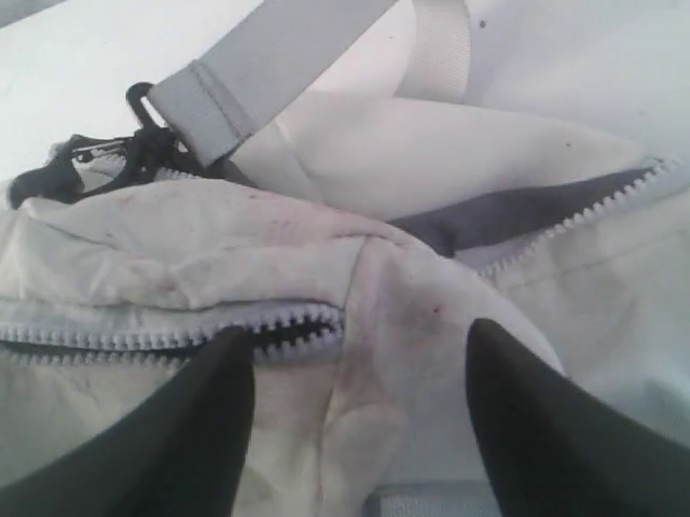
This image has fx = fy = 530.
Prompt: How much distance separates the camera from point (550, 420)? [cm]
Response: roughly 7.7 cm

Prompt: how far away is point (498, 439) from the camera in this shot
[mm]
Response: roughly 99 mm

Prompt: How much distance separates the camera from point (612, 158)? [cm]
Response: roughly 19.3 cm

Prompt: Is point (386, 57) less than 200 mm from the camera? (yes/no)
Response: no

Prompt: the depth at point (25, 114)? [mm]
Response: roughly 396 mm

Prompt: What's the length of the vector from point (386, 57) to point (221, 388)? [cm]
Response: roughly 20.2 cm

